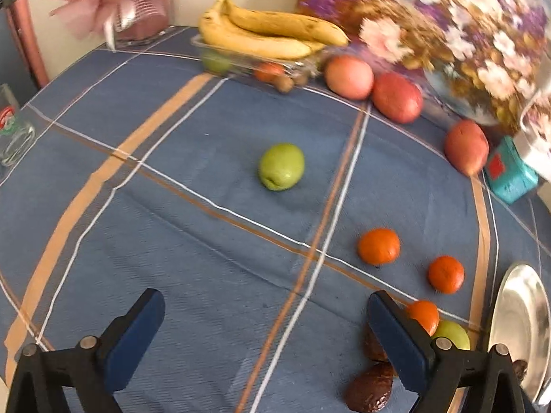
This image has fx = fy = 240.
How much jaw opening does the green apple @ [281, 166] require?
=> 4.8 centimeters
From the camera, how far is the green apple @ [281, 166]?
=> 20.5 centimeters
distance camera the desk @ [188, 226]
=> 20.1 centimeters
